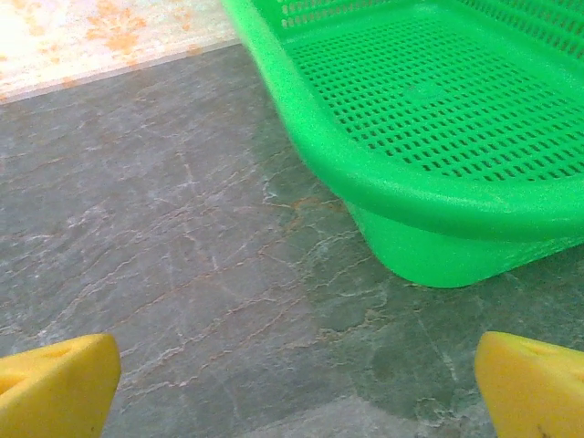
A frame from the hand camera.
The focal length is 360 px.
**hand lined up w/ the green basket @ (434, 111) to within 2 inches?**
nope

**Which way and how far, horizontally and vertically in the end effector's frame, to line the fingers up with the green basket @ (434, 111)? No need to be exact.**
right by 4 inches, up by 1 inch

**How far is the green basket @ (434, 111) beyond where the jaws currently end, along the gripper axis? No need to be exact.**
around 8 inches

